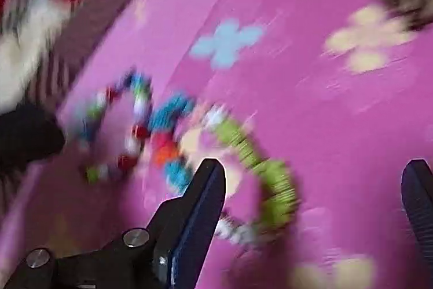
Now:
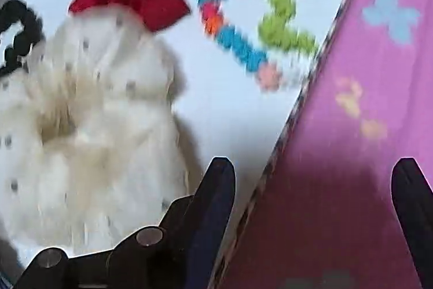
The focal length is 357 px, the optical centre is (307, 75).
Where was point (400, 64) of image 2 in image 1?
out of view
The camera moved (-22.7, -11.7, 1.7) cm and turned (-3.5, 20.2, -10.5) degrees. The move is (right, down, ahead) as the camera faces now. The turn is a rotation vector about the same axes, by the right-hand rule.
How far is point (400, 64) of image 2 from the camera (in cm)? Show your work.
Match in image 1: out of view, so can't triangulate
Estimated depth ≈ 19.8 cm
